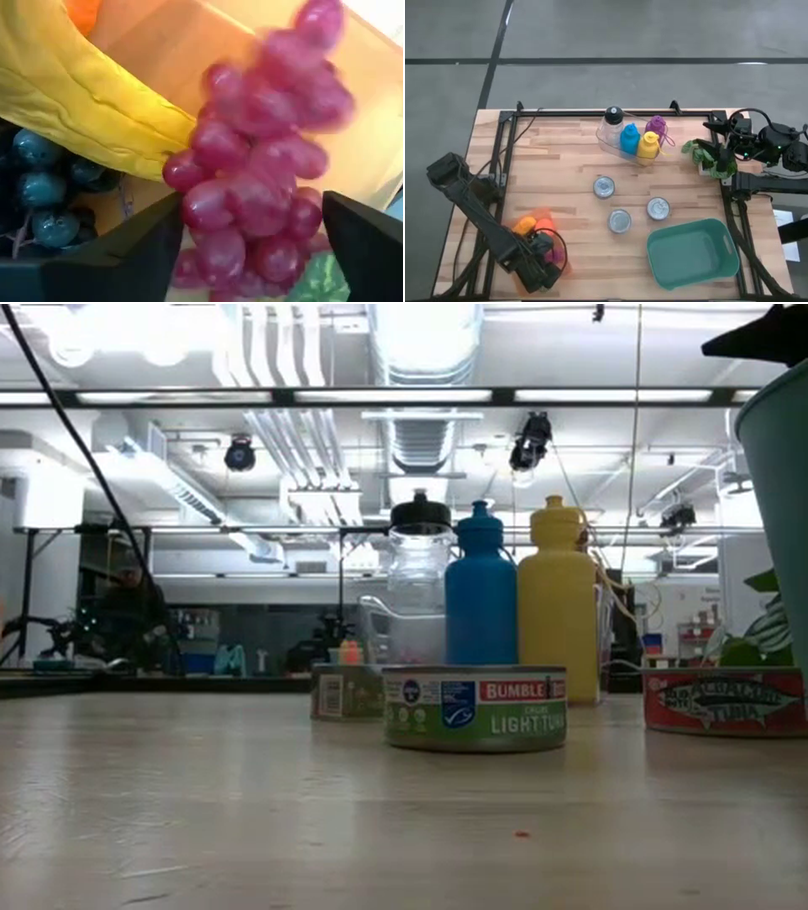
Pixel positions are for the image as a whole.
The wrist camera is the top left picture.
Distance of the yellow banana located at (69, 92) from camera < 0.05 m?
nope
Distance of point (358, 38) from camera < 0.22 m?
yep
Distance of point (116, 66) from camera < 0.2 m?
yep
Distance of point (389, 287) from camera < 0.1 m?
yep
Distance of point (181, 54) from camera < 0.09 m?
nope
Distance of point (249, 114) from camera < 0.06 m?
nope
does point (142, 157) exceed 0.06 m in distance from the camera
yep
